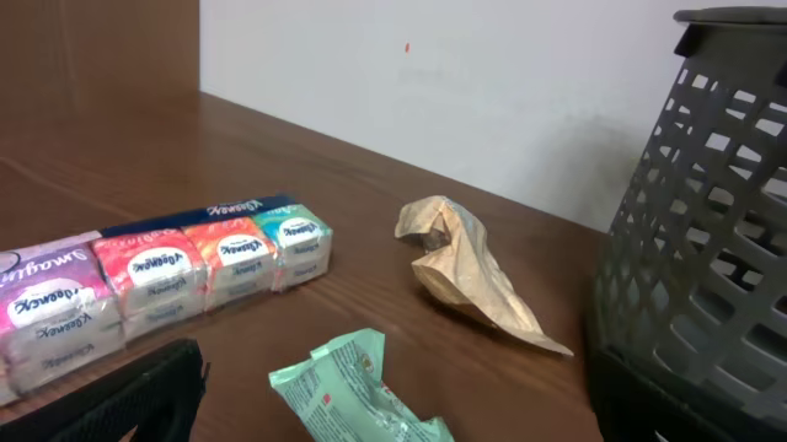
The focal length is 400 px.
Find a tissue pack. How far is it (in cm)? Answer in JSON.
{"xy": [236, 249], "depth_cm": 29.4}
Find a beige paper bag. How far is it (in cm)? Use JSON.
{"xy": [460, 274], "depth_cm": 34.2}
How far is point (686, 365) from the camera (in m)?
0.225
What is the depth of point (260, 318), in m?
0.315
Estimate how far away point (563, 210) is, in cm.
60.3
